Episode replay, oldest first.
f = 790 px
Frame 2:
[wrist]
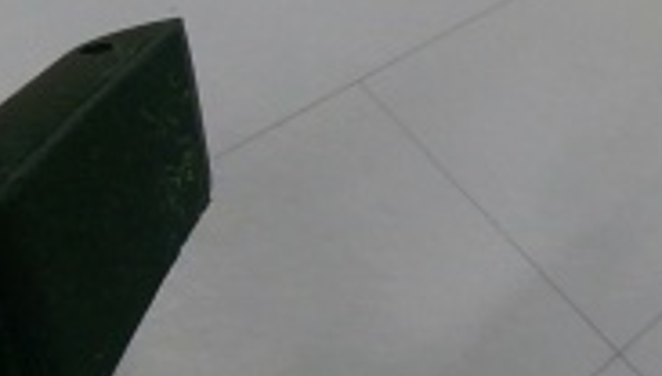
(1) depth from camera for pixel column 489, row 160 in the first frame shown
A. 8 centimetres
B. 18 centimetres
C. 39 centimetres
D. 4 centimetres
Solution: B
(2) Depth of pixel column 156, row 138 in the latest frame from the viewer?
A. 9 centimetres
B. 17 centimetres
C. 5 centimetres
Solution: A
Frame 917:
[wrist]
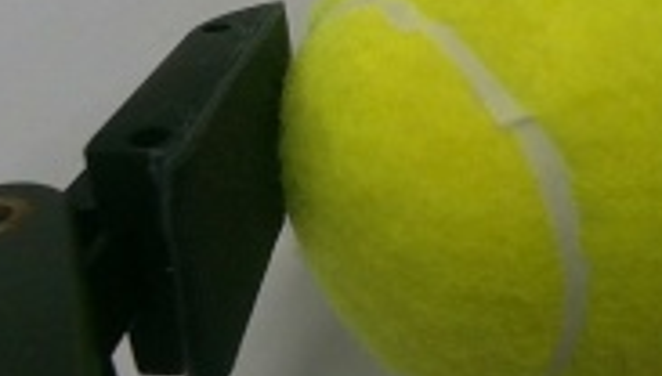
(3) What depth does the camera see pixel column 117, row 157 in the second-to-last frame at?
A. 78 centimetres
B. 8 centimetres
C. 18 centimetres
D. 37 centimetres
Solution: B
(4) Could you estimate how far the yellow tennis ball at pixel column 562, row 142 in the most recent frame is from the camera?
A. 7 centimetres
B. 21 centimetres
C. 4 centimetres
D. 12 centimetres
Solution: A
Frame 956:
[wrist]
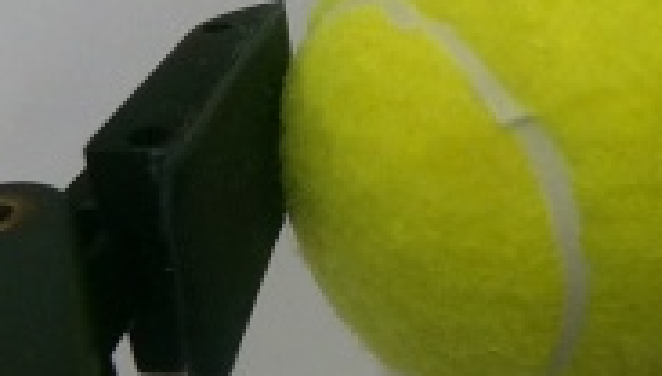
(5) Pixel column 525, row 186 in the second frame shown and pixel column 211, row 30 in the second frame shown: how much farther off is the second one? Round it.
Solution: 3 centimetres
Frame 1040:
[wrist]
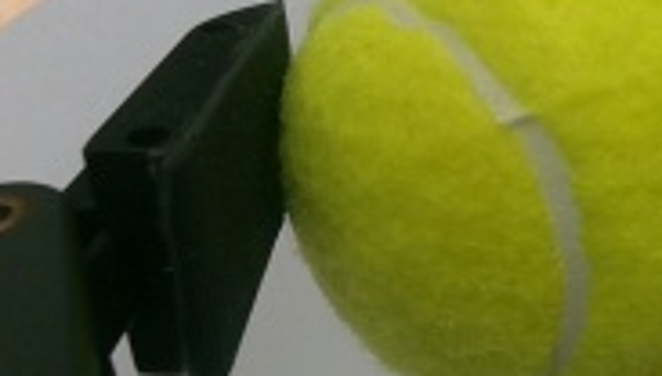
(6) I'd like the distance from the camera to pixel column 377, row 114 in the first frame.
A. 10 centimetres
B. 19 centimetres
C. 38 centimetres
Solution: B
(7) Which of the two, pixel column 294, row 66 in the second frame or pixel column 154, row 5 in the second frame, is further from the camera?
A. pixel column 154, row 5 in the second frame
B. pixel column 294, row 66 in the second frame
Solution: A
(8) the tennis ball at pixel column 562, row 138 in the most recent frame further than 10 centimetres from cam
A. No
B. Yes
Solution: A
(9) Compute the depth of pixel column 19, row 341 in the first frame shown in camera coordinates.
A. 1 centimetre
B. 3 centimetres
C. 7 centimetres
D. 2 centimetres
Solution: C
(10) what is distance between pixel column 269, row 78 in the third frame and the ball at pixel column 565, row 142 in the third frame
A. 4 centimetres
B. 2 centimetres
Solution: A
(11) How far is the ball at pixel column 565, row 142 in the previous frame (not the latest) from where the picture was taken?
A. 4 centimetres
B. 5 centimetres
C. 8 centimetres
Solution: C
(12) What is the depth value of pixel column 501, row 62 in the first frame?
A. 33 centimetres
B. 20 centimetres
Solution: B
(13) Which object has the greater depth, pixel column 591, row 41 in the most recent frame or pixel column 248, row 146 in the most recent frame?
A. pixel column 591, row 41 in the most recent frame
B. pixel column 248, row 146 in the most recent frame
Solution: B
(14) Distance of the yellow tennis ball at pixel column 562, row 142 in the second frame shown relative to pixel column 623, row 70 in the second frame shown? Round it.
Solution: 1 centimetre
